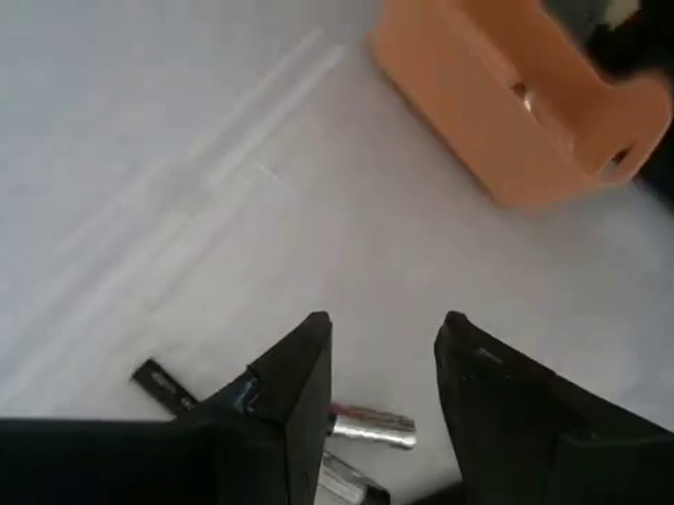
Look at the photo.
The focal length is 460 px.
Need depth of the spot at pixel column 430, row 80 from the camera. ~230mm
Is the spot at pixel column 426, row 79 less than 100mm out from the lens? no
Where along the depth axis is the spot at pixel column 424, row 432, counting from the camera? ~196mm
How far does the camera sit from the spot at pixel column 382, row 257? ~213mm
